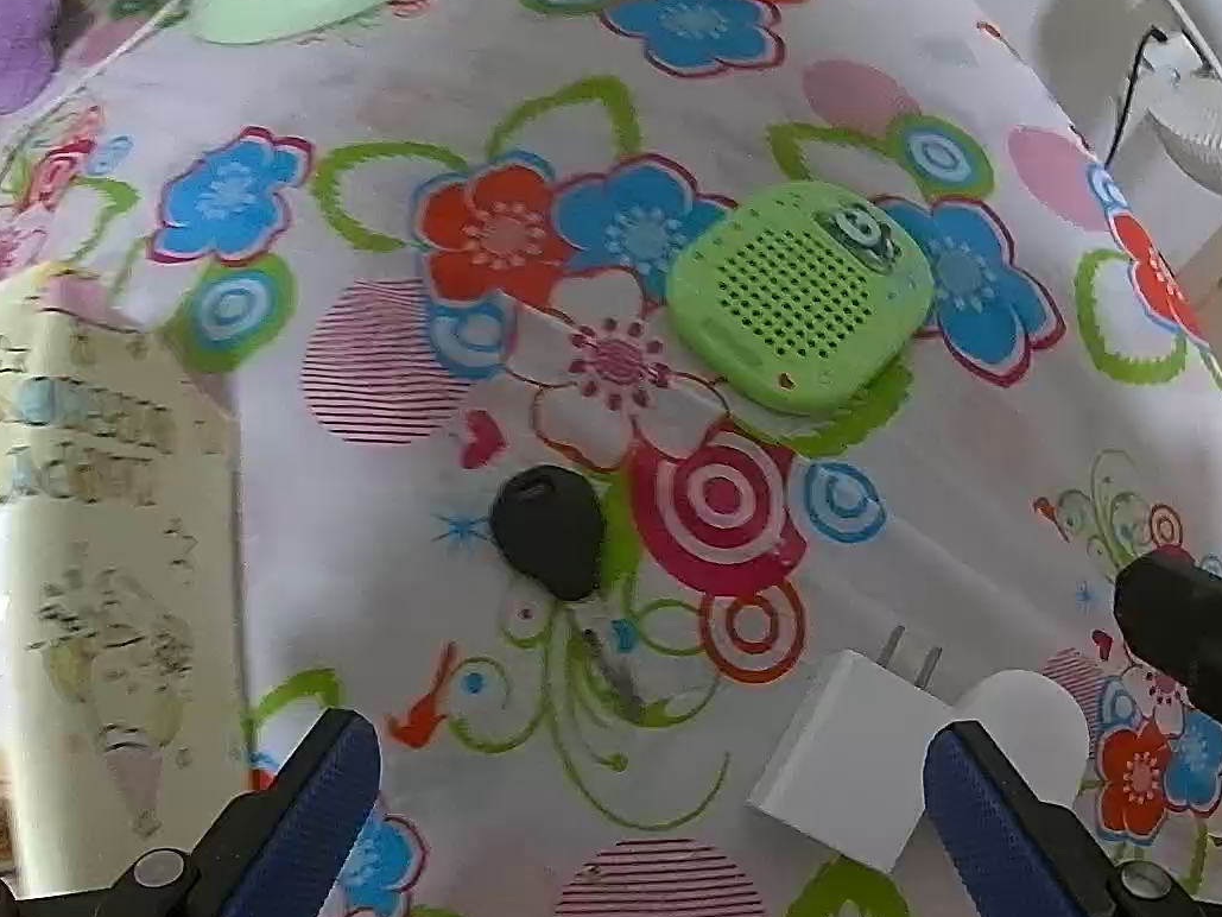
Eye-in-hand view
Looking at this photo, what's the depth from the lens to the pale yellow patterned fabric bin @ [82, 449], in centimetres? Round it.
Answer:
Approximately 12 centimetres.
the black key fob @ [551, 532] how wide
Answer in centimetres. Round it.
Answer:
About 3 centimetres, judging by the image.
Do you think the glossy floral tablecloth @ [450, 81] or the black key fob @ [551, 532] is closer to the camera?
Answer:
That's the black key fob.
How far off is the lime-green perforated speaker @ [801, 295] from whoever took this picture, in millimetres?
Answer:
I'd estimate 225 millimetres.
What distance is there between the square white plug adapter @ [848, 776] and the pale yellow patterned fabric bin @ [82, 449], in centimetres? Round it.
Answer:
Around 19 centimetres.
